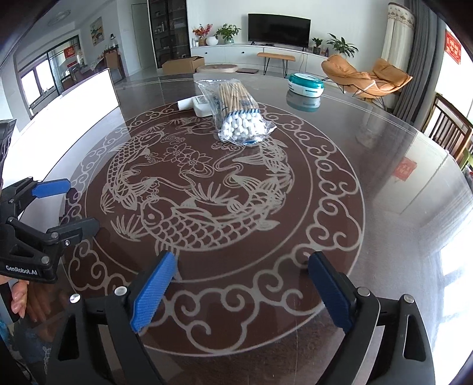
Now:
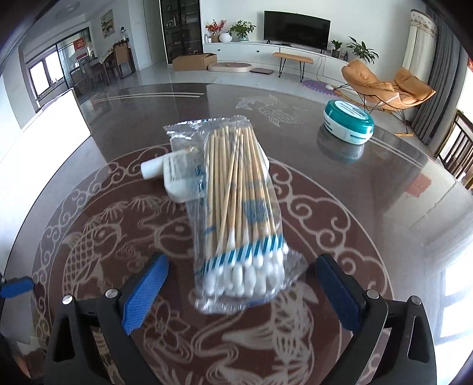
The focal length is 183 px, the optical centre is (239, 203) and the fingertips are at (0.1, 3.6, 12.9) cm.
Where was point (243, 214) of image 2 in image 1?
[239, 103]
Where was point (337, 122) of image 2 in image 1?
[296, 83]
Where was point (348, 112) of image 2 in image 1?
[303, 77]
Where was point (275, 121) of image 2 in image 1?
[256, 87]
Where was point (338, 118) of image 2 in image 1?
[297, 81]
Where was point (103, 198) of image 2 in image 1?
[146, 124]
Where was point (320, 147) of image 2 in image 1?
[288, 103]
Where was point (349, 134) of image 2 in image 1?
[304, 90]
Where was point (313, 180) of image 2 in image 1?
[280, 108]
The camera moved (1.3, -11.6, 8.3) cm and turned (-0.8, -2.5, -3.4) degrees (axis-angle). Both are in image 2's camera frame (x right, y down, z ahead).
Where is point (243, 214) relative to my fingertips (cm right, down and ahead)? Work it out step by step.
Same point in image 1: (239, 103)
Lens distortion: too large to triangulate
Depth by eye ≈ 9.1 cm
Right of the camera = (x - centre x) · depth / focal length = (243 - 239) · 9.1 / 183 = 0.2 cm
Down from the camera = (y - centre y) · depth / focal length = (214 - 203) · 9.1 / 183 = 0.5 cm
Offset = (right, down, depth) - fingertips = (0.2, 0.5, 9.1) - (0.1, 3.6, 12.9) = (0.1, -3.1, -3.8) cm
Between the fingers? no
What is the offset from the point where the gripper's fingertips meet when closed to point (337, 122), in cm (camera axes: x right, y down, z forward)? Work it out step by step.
Same point in image 1: (296, 83)
Lens distortion: too large to triangulate
Depth by eye ≈ 17.5 cm
Right of the camera ≈ 11.4 cm
Down from the camera ≈ -9.4 cm
Offset = (right, down, depth) - fingertips = (11.4, -9.4, 17.5) - (0.1, 3.6, 12.9) = (11.3, -13.0, 4.6) cm
Between the fingers? no
